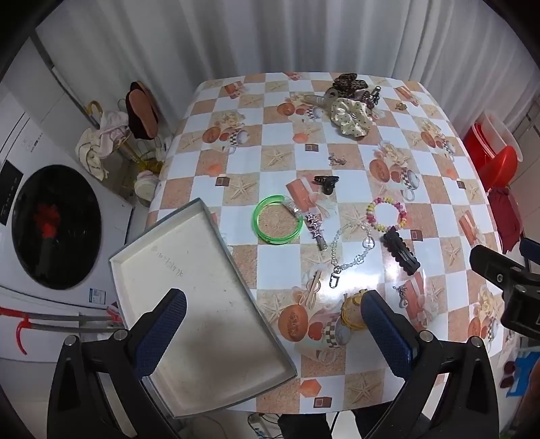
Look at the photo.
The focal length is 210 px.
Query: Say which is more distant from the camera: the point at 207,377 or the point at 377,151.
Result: The point at 377,151.
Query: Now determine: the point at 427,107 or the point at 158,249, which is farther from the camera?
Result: The point at 427,107.
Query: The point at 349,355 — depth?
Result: 9.5 inches.
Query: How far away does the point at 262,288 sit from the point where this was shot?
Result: 11.3 inches.
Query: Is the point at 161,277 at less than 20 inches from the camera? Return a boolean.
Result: True
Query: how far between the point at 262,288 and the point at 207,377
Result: 6.5 inches.
